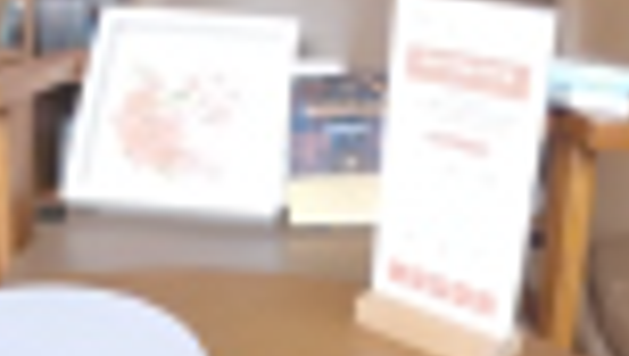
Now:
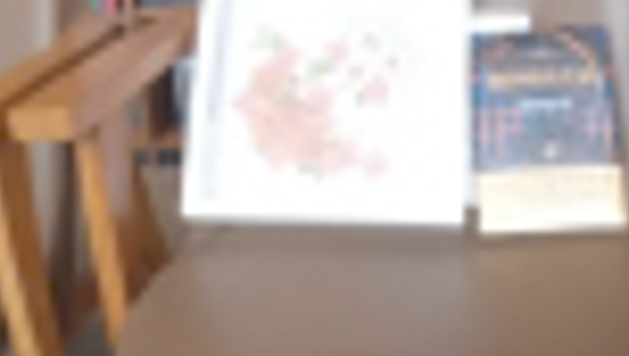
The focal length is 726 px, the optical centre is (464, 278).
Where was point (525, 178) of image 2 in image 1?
[328, 184]
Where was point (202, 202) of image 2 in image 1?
[79, 188]
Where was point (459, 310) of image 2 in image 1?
[262, 265]
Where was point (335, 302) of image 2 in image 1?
[169, 257]
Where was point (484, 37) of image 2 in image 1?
[305, 78]
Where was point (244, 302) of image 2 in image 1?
[100, 254]
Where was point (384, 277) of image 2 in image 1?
[209, 245]
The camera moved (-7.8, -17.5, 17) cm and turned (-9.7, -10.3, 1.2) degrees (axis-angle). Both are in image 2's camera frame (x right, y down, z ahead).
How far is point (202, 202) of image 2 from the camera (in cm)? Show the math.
In image 1: (79, 188)
Lens distortion: too large to triangulate
Depth by eye ≈ 72.0 cm
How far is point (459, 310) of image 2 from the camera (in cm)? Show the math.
In image 1: (262, 265)
Lens distortion: small
Corrected for the turn = (262, 265) rotated by (9.7, 10.3, -1.2) degrees = (394, 146)
Parallax in y = 146 − 310 = -164 px
Pixels from centre = 146 − 278 = -132 px
Depth = (focal length × move down − pixels from centre × move ahead) / parallax = (726 × (-17.5) − (-132) × 17) / (-164) = (-12705 − (-2244)) / (-164) = -10461 / (-164) = 63.8 cm
